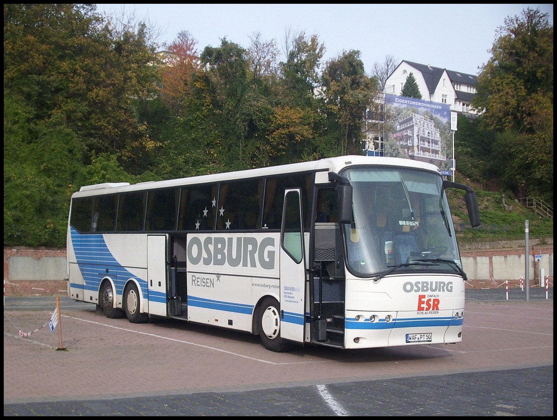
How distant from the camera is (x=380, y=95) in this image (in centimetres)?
4844

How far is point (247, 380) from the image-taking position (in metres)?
10.1

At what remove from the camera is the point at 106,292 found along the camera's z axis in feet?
64.2

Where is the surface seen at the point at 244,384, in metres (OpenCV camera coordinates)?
(-0.49, 2.50, 9.71)

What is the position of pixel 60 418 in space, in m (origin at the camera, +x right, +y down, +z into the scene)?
(-2.28, 2.18, 7.07)

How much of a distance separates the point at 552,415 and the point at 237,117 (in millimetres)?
36750

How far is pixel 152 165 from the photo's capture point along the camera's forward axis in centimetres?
4334

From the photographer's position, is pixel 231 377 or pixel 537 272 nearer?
pixel 231 377

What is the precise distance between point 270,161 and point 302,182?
31846mm

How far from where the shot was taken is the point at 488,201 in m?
54.0

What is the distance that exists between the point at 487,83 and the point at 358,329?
52.6 metres

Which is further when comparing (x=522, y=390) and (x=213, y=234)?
(x=213, y=234)

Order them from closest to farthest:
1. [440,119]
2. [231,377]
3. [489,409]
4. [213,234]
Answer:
1. [489,409]
2. [231,377]
3. [213,234]
4. [440,119]

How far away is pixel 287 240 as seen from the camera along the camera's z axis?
1261 centimetres

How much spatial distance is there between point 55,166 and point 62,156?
2.21 ft

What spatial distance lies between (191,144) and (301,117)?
7.36m

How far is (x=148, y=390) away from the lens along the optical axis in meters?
9.09

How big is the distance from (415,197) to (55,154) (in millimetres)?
27390

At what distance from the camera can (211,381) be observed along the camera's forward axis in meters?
10.0

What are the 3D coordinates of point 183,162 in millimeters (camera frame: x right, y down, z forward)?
(-5948, -2952, 42406)

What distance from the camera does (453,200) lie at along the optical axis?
53.9 meters

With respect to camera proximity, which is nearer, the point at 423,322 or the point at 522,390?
the point at 522,390

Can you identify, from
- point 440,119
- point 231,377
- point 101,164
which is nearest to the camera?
point 231,377
